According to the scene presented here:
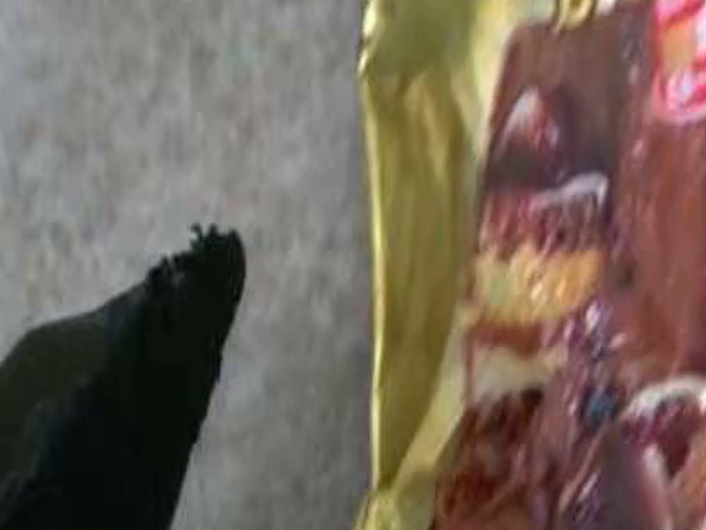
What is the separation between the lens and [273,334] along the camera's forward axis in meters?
0.127

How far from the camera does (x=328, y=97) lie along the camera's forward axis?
13.9 centimetres

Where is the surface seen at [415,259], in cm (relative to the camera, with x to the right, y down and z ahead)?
(0.9, -0.1, 11.2)

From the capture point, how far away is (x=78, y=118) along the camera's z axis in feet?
0.495

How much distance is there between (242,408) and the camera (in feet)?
0.410

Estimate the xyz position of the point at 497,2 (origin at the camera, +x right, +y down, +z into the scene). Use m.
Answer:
(0.022, -0.030, 0.124)

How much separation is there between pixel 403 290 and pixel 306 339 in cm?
1.9

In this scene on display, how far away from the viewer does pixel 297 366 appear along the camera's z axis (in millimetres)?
125

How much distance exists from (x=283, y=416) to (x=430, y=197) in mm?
32

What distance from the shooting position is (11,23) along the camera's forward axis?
0.533ft

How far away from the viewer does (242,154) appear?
140 mm

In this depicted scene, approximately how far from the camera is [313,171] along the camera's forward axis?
13.5 centimetres
